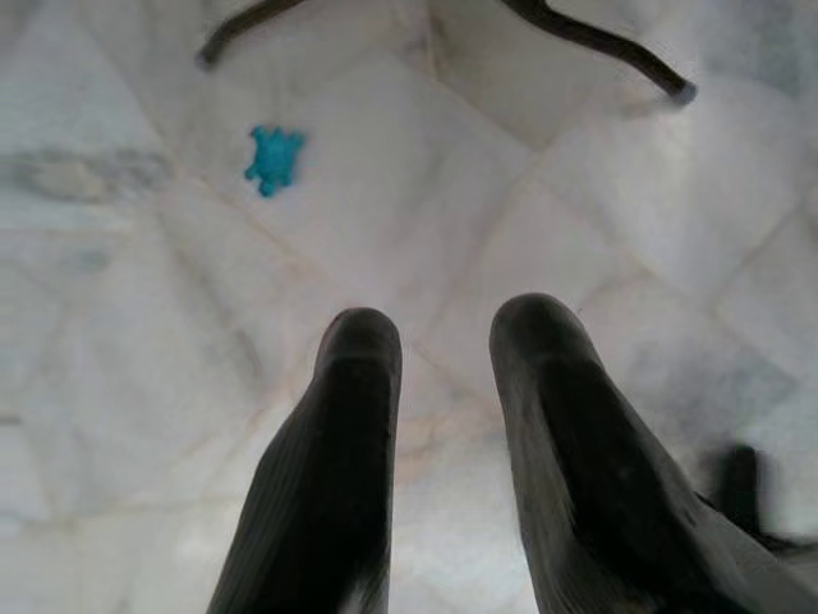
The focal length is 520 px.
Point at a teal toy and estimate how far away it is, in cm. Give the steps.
Position in the image: (276, 147)
Endpoints: (263, 195), (280, 128)
Span in the image = sqrt((280 - 263)^2 + (195 - 128)^2) = 69 px
Real span: about 9.2 cm
Depth = focal length * real span / span in the image = 520 * 9.2 / 69 = 69.3 cm
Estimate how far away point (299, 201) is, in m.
0.696
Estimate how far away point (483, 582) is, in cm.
65.3
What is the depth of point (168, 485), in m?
0.712
